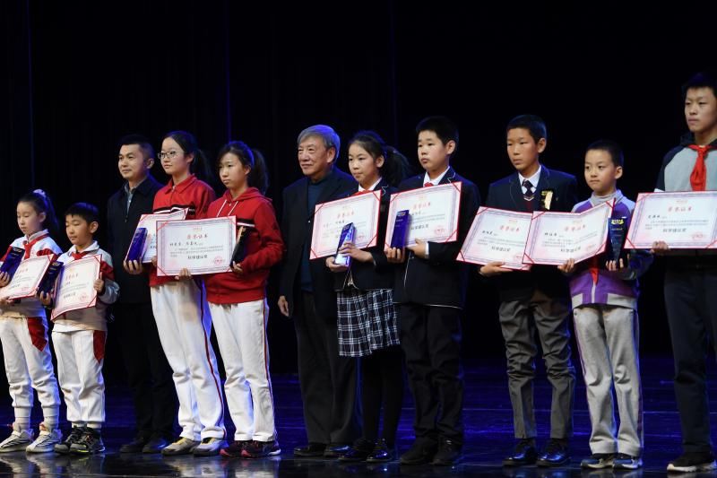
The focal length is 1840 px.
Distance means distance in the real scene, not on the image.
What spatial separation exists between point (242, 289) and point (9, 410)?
5535 mm

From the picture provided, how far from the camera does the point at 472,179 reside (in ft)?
59.9

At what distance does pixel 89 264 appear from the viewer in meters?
9.18

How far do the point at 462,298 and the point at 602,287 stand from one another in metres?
0.84

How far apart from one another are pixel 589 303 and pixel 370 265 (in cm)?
119

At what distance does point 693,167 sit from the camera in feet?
23.2

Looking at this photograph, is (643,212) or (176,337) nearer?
(643,212)

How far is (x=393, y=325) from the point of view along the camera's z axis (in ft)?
26.3

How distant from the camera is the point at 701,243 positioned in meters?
6.65

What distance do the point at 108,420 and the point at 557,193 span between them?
17.0ft

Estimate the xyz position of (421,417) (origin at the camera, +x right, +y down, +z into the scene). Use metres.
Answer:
(0.27, 0.76, 7.81)

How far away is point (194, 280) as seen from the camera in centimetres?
883

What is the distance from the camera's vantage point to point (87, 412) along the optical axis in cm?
919

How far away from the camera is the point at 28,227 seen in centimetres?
982

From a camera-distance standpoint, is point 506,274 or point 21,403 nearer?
point 506,274

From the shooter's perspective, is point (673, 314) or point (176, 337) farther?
point (176, 337)

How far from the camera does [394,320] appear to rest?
26.3 ft

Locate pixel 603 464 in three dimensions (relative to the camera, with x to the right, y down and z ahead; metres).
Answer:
(0.97, 0.89, 7.26)

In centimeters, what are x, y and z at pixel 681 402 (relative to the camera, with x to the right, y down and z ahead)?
(123, 62, 701)

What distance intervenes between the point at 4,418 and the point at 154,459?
426 centimetres

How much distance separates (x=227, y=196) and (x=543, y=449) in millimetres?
2156
